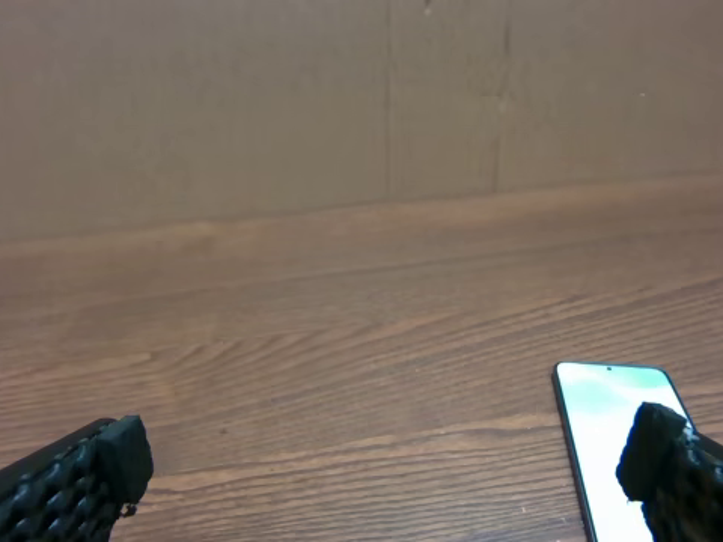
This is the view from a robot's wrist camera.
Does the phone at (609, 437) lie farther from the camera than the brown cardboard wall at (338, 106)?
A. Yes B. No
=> B.
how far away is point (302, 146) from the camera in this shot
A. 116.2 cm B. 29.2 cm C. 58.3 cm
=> C.
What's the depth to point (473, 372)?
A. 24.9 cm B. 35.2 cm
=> B.
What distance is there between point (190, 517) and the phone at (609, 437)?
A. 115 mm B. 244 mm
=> B.
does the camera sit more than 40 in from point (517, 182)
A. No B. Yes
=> A.
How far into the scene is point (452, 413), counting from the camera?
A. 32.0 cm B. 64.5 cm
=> A.
